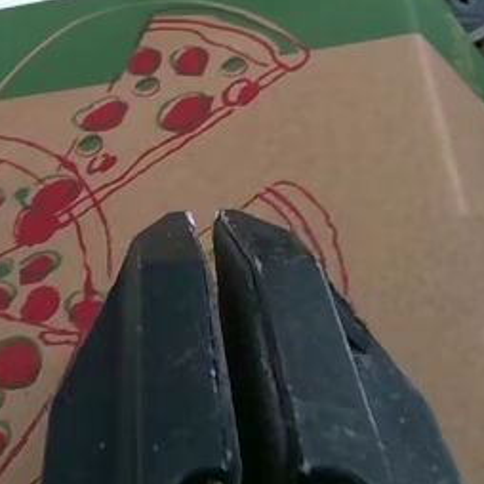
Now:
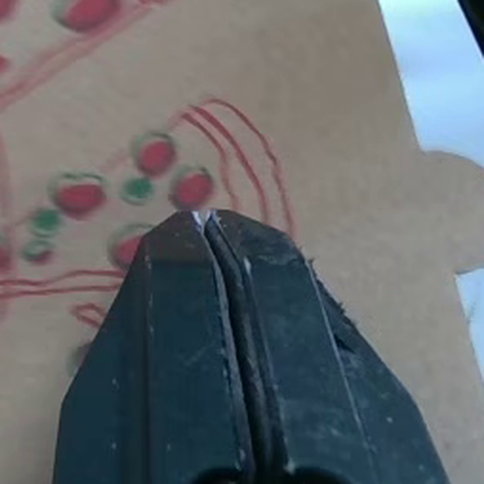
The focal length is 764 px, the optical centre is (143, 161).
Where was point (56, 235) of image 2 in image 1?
hidden
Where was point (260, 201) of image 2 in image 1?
hidden
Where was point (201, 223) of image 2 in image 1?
on the gripper
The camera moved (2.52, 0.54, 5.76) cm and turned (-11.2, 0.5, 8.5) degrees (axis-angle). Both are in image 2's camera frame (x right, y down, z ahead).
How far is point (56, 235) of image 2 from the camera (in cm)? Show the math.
Match in image 1: hidden, so can't triangulate
Depth ~ 11.3 cm
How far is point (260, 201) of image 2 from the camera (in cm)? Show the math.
Match in image 1: hidden, so can't triangulate
Depth ~ 11.3 cm
